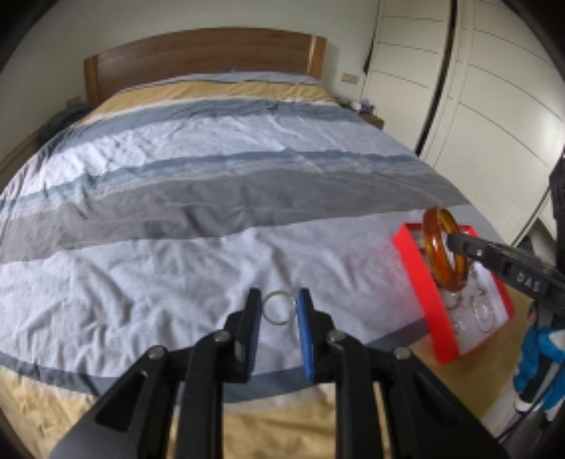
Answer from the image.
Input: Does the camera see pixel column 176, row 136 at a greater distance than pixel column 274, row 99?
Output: No.
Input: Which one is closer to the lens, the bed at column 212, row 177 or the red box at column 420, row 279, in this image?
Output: The red box.
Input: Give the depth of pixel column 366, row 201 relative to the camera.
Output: About 36.5cm.
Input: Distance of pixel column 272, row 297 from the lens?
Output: About 22.7cm.
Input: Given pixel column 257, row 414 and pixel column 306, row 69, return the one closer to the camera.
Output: Pixel column 257, row 414.
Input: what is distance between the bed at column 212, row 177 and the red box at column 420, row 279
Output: About 37.7cm.
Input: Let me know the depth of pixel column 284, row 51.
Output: About 116.8cm.
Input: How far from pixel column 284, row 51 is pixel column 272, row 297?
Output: About 172.7cm.
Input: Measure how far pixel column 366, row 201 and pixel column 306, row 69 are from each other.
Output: About 156.4cm.
